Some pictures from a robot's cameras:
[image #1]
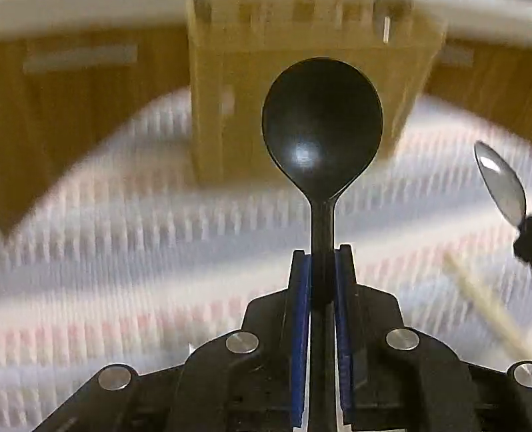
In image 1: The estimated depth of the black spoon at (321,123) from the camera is 123 mm.
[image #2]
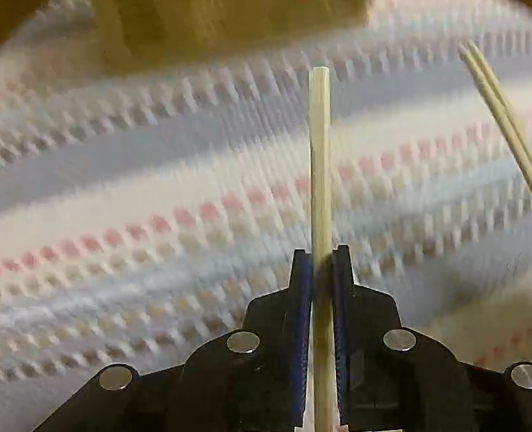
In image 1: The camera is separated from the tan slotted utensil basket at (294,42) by 235 mm.
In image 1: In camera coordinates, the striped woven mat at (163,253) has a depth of 301 mm.
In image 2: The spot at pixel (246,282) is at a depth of 183 mm.
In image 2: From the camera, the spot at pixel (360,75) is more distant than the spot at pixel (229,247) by 40 mm.
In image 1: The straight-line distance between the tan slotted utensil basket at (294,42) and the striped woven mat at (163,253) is 177 mm.
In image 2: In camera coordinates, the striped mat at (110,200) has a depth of 193 mm.
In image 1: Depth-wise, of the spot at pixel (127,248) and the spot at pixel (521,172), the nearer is the spot at pixel (127,248).
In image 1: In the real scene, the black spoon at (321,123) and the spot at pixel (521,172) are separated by 372 mm, point to point.
